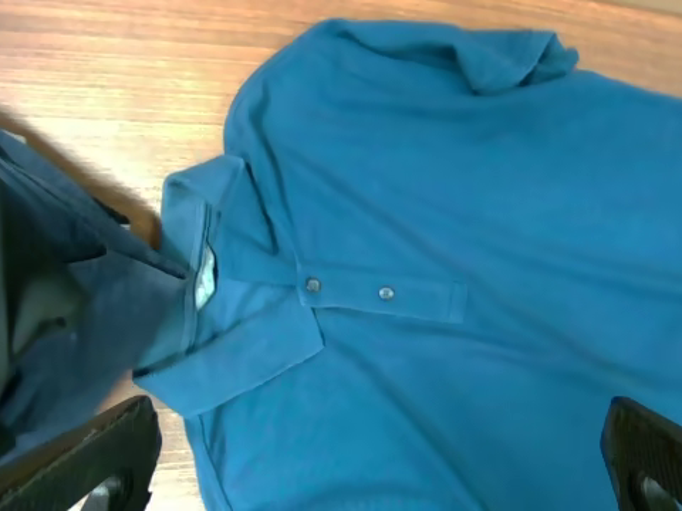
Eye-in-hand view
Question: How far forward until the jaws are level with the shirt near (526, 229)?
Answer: Roughly 31.8 cm.

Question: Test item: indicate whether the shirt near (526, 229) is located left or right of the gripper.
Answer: For the shirt near (526, 229), it's right.

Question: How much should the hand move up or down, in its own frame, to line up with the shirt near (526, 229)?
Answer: It's 9.0 cm down.

